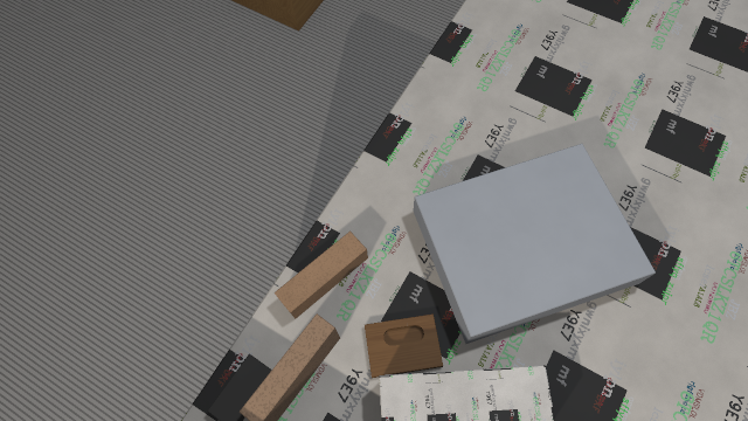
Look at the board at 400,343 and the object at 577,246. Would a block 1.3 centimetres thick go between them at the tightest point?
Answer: yes
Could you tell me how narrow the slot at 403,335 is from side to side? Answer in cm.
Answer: 1.7
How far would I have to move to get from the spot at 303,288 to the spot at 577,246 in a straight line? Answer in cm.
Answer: 27.5
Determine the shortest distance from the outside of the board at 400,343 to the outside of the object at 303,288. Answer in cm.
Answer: 5.2
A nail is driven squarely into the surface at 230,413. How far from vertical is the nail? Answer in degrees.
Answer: 0
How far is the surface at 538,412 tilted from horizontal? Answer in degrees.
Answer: 0
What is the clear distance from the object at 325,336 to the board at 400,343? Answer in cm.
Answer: 2.6
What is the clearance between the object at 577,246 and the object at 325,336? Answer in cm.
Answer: 11.7
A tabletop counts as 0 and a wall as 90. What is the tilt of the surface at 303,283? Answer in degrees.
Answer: 0
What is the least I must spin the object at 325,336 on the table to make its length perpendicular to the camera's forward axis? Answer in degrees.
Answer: 53
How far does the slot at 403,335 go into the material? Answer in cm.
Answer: 0.6
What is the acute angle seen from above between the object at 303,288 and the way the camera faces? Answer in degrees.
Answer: 53
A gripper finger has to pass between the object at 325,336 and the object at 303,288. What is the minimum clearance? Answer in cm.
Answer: 2.4
